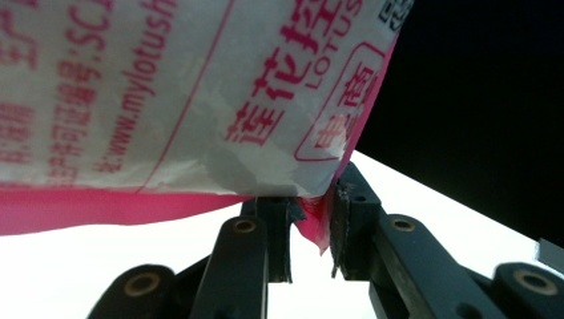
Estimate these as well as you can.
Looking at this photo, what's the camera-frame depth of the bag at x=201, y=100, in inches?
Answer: It's about 2.0 inches away.
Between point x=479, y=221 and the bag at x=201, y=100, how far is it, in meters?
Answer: Somewhere around 0.305 meters.
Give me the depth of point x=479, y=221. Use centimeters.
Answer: I'd estimate 26.9 centimeters.
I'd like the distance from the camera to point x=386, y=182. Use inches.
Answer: Roughly 11.8 inches from the viewpoint.
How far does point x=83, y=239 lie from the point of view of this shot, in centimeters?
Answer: 16.0 centimeters, roughly.
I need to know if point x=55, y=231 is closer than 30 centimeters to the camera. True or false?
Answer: True
